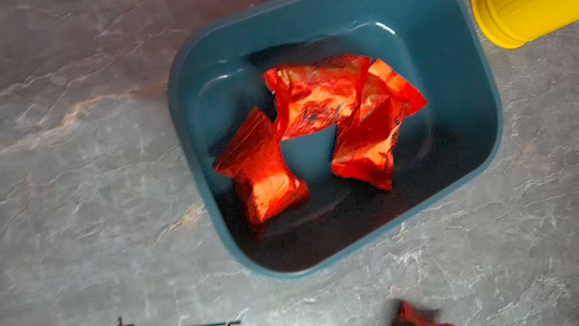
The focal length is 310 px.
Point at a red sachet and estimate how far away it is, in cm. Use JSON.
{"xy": [250, 161], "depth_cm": 21.8}
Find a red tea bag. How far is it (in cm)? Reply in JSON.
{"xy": [315, 92], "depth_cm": 23.4}
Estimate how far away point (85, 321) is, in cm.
22.3
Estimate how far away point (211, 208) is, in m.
0.186
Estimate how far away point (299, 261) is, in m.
0.211
